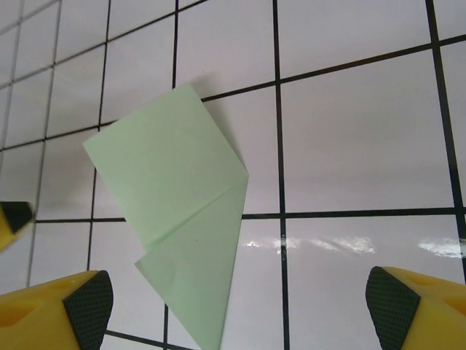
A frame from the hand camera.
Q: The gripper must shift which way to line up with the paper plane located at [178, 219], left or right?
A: Going by the photo, left.
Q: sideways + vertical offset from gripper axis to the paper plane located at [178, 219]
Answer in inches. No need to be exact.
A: You'd move 2 inches left and 2 inches down.
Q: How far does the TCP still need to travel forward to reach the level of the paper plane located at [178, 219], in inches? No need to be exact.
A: The paper plane located at [178, 219]: 5 inches.
